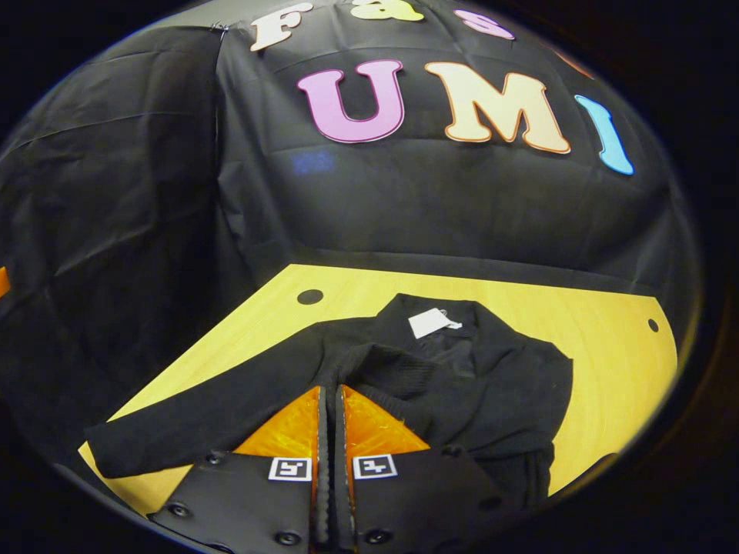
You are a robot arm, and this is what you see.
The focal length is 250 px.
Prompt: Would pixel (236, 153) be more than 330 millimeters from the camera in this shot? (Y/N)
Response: Y

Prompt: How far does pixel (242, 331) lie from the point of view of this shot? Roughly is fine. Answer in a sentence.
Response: Pixel (242, 331) appears at a camera distance of 397 millimeters.

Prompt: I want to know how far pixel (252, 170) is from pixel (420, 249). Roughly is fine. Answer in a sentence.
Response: The actual distance between pixel (252, 170) and pixel (420, 249) is close to 599 millimeters.

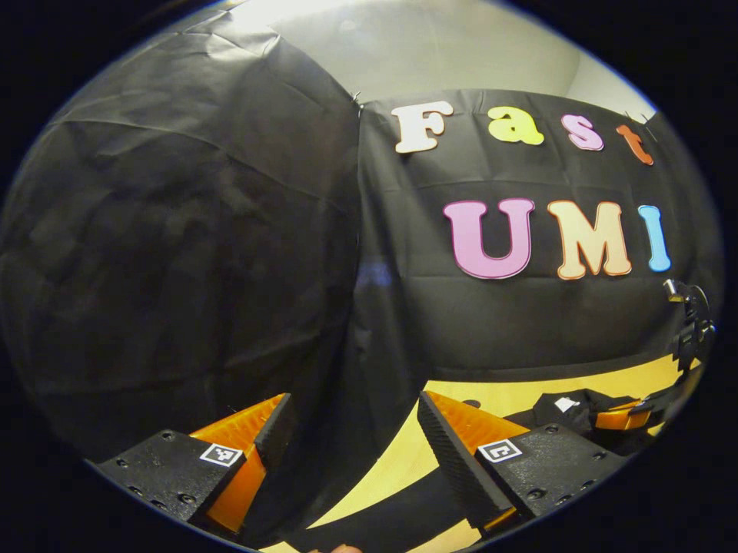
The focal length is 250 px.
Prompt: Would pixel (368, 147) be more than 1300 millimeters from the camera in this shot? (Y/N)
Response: N

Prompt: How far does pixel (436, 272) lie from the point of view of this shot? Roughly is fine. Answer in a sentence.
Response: Pixel (436, 272) appears at a camera distance of 822 millimeters.

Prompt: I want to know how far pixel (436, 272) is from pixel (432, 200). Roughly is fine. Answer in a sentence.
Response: The actual distance between pixel (436, 272) and pixel (432, 200) is close to 297 millimeters.

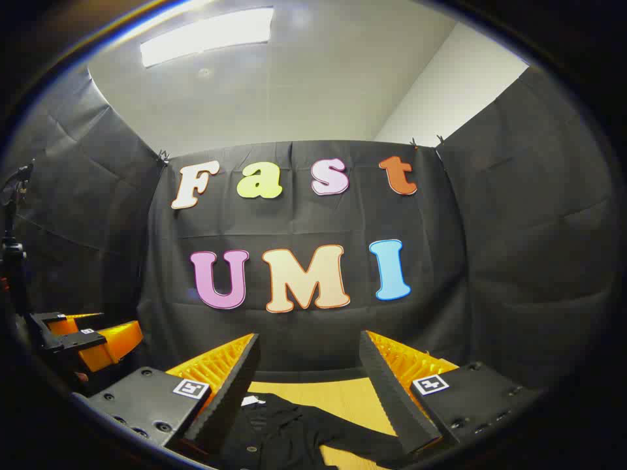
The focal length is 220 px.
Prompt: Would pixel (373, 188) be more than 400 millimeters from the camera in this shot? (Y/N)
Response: Y

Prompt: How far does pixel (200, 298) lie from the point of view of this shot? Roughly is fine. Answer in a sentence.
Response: Pixel (200, 298) appears at a camera distance of 831 millimeters.

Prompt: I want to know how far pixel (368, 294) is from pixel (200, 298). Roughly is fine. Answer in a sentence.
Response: The actual distance between pixel (368, 294) and pixel (200, 298) is close to 743 millimeters.

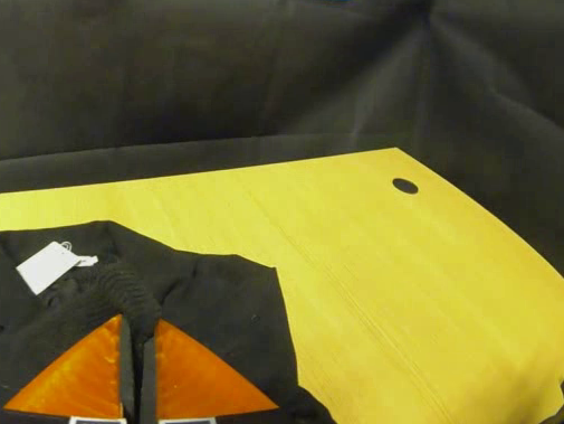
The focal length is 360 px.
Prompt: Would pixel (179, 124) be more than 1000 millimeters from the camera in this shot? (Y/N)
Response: N

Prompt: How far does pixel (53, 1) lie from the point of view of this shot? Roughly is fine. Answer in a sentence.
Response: Pixel (53, 1) appears at a camera distance of 354 millimeters.

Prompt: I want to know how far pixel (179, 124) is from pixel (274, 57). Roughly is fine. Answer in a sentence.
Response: The actual distance between pixel (179, 124) and pixel (274, 57) is close to 236 millimeters.

